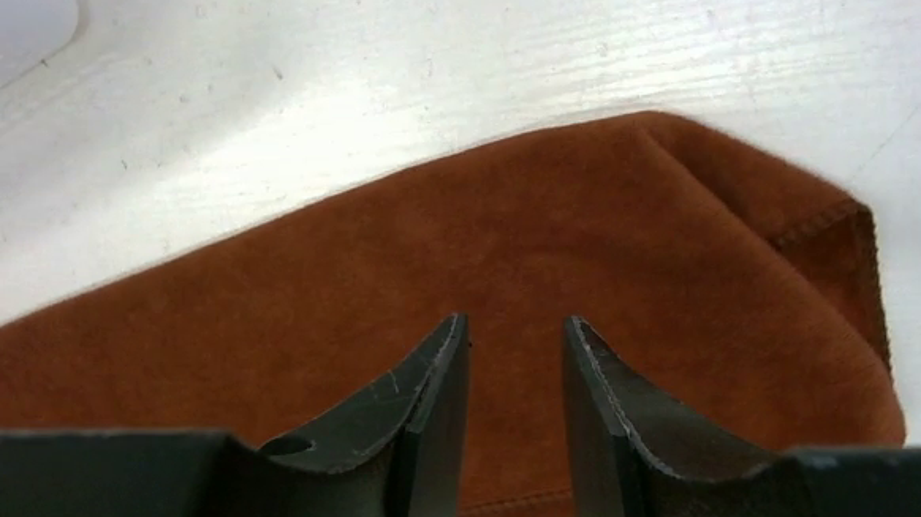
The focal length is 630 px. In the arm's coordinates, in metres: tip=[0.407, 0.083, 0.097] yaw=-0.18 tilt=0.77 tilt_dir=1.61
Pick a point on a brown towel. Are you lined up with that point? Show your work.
Brown towel: at (716, 261)
Going straight down, the gripper lands at: (560, 277)
Error right in the picture ≈ 0.054 m
Error up in the picture ≈ 0.008 m
Picture right, in the arm's axes = (cos(yaw), sin(yaw)) = (cos(-0.18), sin(-0.18)) = (0.984, -0.179)
Picture up, in the arm's axes = (-sin(yaw), cos(yaw)) = (0.179, 0.984)
Move = error right × picture right + error up × picture up = 0.054 × (0.984, -0.179) + 0.008 × (0.179, 0.984) = (0.055, -0.002) m
Goal = tip + move = (0.407, 0.083) + (0.055, -0.002) = (0.462, 0.081) m
Distance to move = √(0.055² + (-0.002)²) = 0.055 m
Lined up (within 0.02 m)? 0.055 ≥ 0.02, so no
